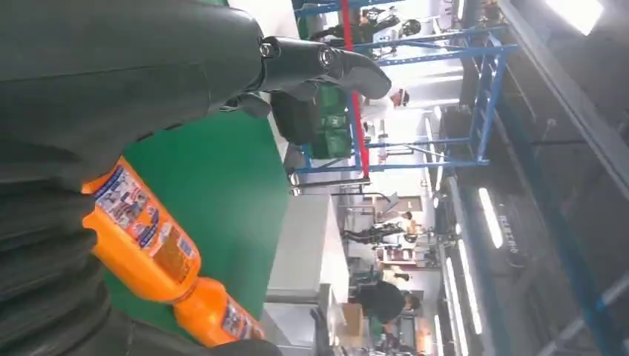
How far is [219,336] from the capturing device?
469 mm

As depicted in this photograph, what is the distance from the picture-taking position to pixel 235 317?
1.654 ft

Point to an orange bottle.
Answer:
[145,237]

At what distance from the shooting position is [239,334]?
51.6 cm

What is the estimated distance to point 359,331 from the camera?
1.638m
